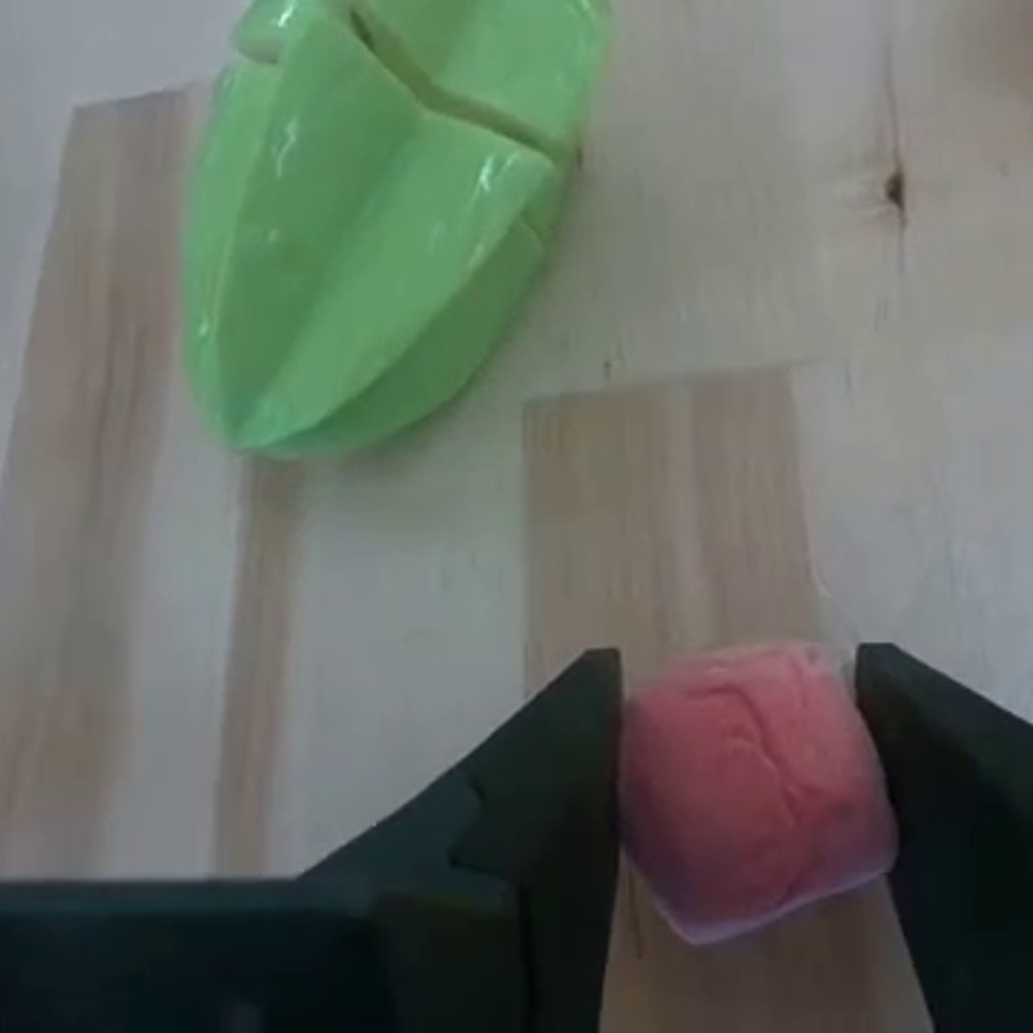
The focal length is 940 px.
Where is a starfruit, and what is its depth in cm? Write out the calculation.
Position in the image: (377, 213)
Edges: (197, 167), (544, 256)
Apparent span = √((544 - 197)² + (256 - 167)²) = 358 px
True span ≈ 4.6 cm
Distance = focal length · true span / apparent span = 940 · 4.6 / 358 = 12.1 cm
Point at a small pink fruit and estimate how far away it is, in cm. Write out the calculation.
Position in the image: (753, 776)
Edges: (698, 656), (794, 912)
Apparent span = √((794 - 698)² + (912 - 656)²) = 273 px
True span ≈ 2.6 cm
Distance = focal length · true span / apparent span = 940 · 2.6 / 273 = 9.0 cm
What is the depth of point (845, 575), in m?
0.12
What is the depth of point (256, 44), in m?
0.12
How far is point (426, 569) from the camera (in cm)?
13.0
